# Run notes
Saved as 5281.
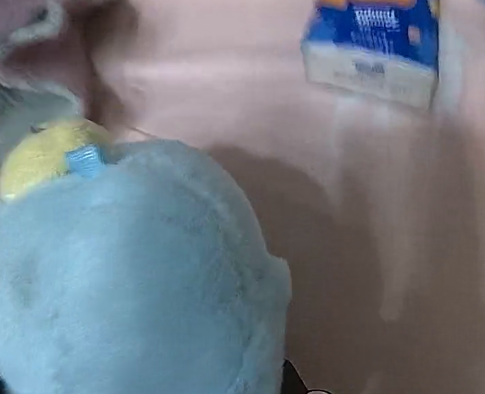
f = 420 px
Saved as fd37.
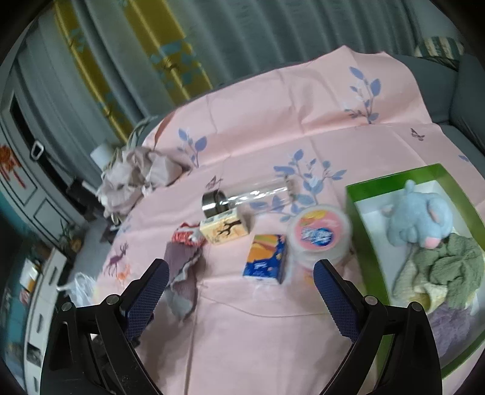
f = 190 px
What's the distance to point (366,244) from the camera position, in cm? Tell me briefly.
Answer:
I'd estimate 17.0 centimetres.
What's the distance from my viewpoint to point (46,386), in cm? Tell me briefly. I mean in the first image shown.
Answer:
6.9 centimetres from the camera.
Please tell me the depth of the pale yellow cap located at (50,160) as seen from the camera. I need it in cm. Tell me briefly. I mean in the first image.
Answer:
Close to 8.5 centimetres.
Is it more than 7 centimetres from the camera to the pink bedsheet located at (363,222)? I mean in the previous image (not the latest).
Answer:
Yes.
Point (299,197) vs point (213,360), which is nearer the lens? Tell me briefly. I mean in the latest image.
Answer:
I'd say point (213,360).
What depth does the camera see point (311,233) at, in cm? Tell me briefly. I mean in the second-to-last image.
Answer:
Somewhere near 14.2 centimetres.
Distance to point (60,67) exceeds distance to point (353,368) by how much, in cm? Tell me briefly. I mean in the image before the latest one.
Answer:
I'd say 2.9 centimetres.
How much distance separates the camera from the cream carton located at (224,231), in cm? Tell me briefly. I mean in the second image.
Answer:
Around 31.8 centimetres.
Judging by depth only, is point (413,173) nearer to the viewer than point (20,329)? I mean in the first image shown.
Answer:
No.
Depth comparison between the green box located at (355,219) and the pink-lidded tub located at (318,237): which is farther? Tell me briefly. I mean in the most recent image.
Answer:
The green box is further away.
